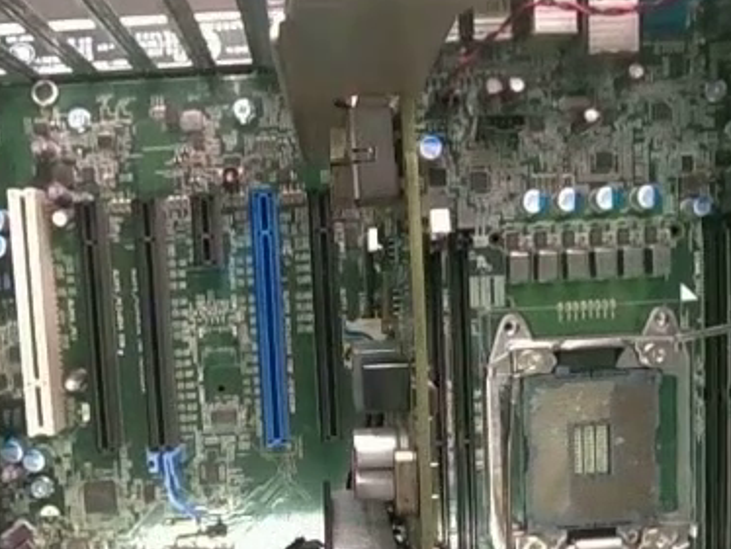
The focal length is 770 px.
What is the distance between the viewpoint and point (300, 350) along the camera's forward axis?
0.274 metres

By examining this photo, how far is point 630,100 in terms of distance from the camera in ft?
0.933

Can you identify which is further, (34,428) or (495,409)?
(495,409)

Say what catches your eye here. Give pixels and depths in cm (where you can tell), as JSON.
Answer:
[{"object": "empty CPU socket", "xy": [583, 444], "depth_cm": 28.3}, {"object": "motherboard", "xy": [192, 366], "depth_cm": 27.2}, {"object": "gpu", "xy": [413, 344]}]

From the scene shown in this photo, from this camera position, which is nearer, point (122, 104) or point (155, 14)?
point (155, 14)

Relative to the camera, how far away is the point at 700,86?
0.940 feet

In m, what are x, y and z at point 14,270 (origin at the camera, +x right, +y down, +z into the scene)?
(-0.123, -0.001, 0.265)

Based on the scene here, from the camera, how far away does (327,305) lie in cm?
27.5

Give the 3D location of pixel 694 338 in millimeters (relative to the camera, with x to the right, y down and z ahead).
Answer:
(114, 23, 270)

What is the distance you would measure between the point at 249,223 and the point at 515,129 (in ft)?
0.327

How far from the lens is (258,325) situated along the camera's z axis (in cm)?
26.8

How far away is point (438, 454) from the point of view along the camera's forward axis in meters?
0.276

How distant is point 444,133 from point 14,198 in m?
0.150

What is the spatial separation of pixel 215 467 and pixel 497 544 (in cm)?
10.7

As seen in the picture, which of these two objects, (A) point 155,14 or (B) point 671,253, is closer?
(A) point 155,14

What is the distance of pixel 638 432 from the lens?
0.928ft

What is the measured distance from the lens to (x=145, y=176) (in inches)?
10.72

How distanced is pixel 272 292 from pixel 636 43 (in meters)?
0.144
